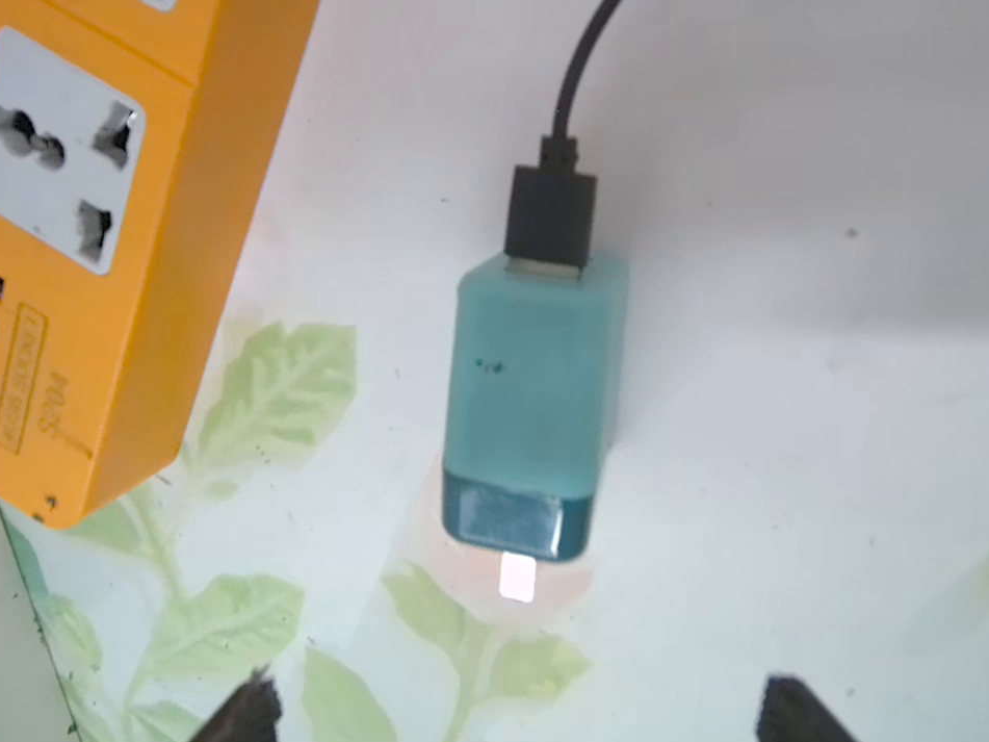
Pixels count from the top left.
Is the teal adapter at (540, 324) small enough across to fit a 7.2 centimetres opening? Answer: Yes.
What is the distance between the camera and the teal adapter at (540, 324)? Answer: About 11.8 centimetres.
